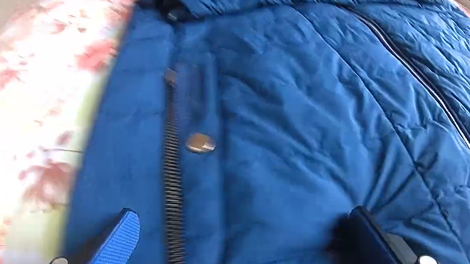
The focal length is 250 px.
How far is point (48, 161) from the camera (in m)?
0.157
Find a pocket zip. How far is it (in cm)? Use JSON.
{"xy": [172, 198], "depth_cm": 11.6}
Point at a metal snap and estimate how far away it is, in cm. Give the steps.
Pixel: (200, 143)
Endpoints: (186, 141), (215, 146)
Span in pixels = √((215 − 186)² + (146 − 141)²) = 29 px
True span ≈ 1.7 cm
Depth = focal length × true span / span in pixels = 250 × 1.7 / 29 = 14.7 cm
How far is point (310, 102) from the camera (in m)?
0.146
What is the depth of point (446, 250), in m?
0.077
